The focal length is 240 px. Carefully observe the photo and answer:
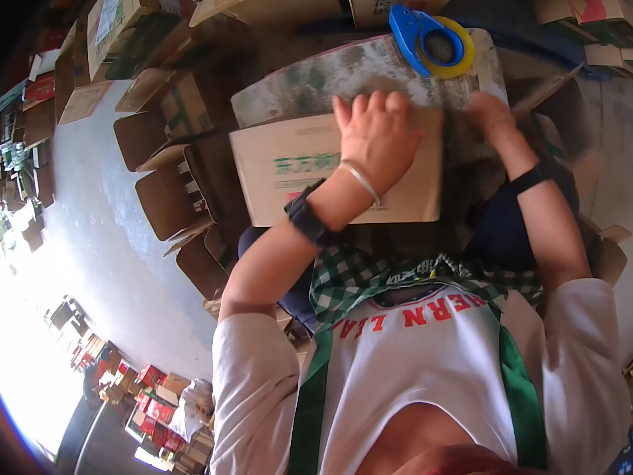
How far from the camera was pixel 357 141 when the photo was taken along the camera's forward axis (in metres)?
0.244

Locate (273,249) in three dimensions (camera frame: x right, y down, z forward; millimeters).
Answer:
(-46, 13, 259)

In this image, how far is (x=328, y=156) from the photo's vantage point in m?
0.324

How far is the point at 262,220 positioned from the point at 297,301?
0.157 meters

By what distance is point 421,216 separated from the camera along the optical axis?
338 millimetres

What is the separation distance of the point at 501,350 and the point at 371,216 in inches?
9.82

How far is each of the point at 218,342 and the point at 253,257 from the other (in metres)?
0.109

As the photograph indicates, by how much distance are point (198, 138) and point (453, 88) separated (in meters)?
0.570

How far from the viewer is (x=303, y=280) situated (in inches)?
16.61

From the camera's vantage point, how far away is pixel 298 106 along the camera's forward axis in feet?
1.497

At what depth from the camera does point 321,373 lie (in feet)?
0.618

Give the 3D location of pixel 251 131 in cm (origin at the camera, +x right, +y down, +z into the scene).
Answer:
(-9.6, -15.0, 31.9)

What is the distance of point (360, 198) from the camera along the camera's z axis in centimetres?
23.6

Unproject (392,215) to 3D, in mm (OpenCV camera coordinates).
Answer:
(111, -33, 345)

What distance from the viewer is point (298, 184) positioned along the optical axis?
0.357 metres

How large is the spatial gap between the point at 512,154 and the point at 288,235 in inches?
11.87

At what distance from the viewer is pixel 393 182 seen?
24.5 cm

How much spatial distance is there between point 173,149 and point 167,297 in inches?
54.14
